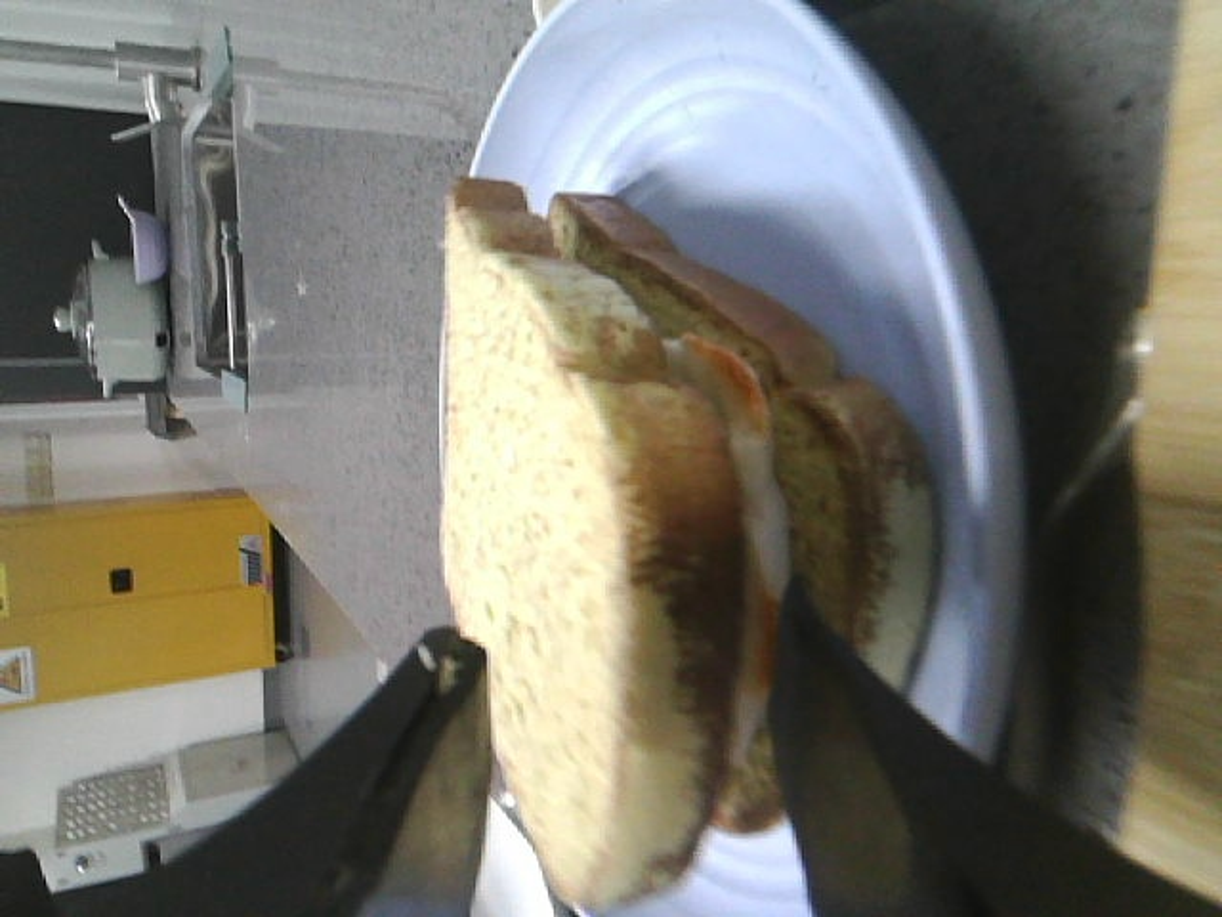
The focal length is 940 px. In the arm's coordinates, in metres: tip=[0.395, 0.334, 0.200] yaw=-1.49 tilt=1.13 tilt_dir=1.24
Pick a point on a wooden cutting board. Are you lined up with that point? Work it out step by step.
Wooden cutting board: pixel (1173, 812)
Spot straight below the gripper: (705, 682)
Error right in the image ≈ 0.028 m
Error up in the image ≈ -0.016 m
Image right, in the arm's axes = (cos(yaw), sin(yaw)) = (cos(-1.49), sin(-1.49)) = (0.081, -0.997)
Image up, in the arm's axes = (-sin(yaw), cos(yaw)) = (0.997, 0.081)
Move = error right · image right + error up · image up = 0.028 · (0.081, -0.997) + (-0.016) · (0.997, 0.081) = (-0.014, -0.029) m
Goal = tip + move = (0.395, 0.334) + (-0.014, -0.029) = (0.381, 0.305) m
Distance to move = √((-0.014)² + (-0.029)²) = 0.032 m
Lined up (within 0.02 m)? 0.032 ≥ 0.02, so no
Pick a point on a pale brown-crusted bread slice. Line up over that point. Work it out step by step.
Pale brown-crusted bread slice: pixel (592, 514)
Spot straight below the gripper: (705, 682)
Error right in the image ≈ -0.014 m
Error up in the image ≈ 0.021 m
Image right, in the arm's axes = (cos(yaw), sin(yaw)) = (cos(-1.49), sin(-1.49)) = (0.081, -0.997)
Image up, in the arm's axes = (-sin(yaw), cos(yaw)) = (0.997, 0.081)
Move = error right · image right + error up · image up = -0.014 · (0.081, -0.997) + 0.021 · (0.997, 0.081) = (0.020, 0.016) m
Goal = tip + move = (0.395, 0.334) + (0.020, 0.016) = (0.415, 0.350) m
Distance to move = √(0.020² + 0.016²) = 0.026 m
Lined up before moving (within 0.02 m)? 0.026 ≥ 0.02, so no
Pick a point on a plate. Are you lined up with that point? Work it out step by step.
Plate: pixel (728, 115)
Spot straight below the gripper: (705, 682)
Error right in the image ≈ -0.063 m (measured in the arm's xy plane; from this camera angle, the point appears right of the landing spot)
Error up in the image ≈ 0.100 m
Image right, in the arm's axes = (cos(yaw), sin(yaw)) = (cos(-1.49), sin(-1.49)) = (0.081, -0.997)
Image up, in the arm's axes = (-sin(yaw), cos(yaw)) = (0.997, 0.081)
Move = error right · image right + error up · image up = -0.063 · (0.081, -0.997) + 0.100 · (0.997, 0.081) = (0.095, 0.071) m
Goal = tip + move = (0.395, 0.334) + (0.095, 0.071) = (0.490, 0.405) m
Distance to move = √(0.095² + 0.071²) = 0.119 m
Lined up (within 0.02 m)? 0.119 ≥ 0.02, so no
